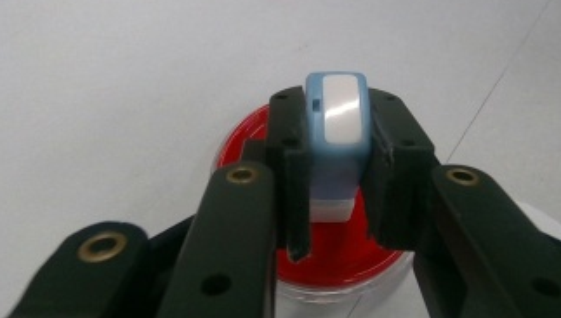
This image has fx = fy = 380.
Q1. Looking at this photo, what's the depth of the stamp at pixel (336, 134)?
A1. Estimated at 9.2 cm.

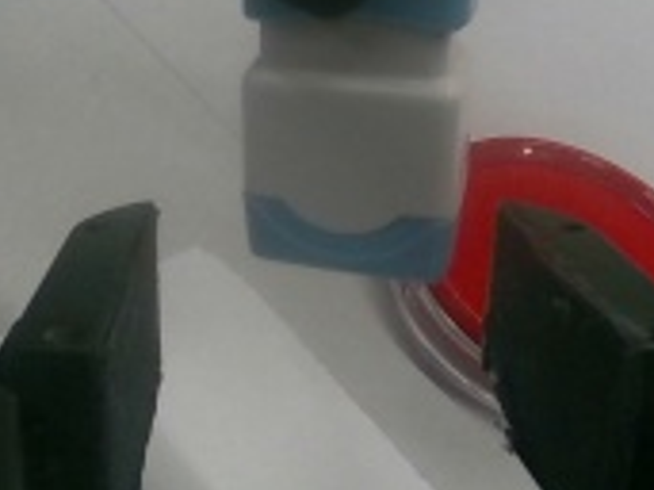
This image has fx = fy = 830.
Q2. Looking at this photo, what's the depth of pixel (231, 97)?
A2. Estimated at 22.9 cm.

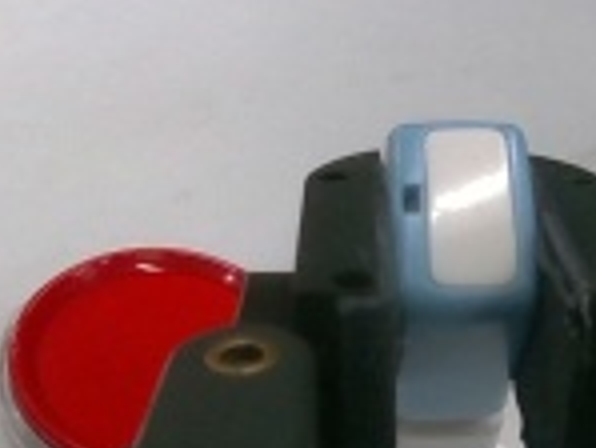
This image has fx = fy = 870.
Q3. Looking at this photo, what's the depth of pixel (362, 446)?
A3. Estimated at 8.3 cm.

